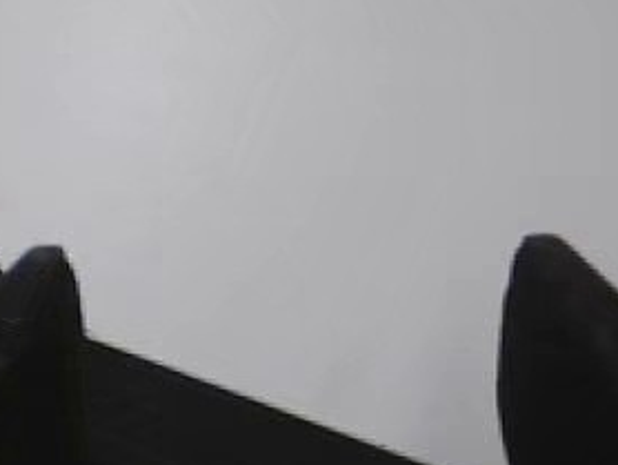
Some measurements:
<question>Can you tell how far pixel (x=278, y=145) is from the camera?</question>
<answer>about 0.320 m</answer>
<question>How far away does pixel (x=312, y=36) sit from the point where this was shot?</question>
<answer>about 0.327 m</answer>
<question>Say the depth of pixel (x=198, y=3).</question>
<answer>about 0.329 m</answer>
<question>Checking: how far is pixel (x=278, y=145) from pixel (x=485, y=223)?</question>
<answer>about 0.064 m</answer>
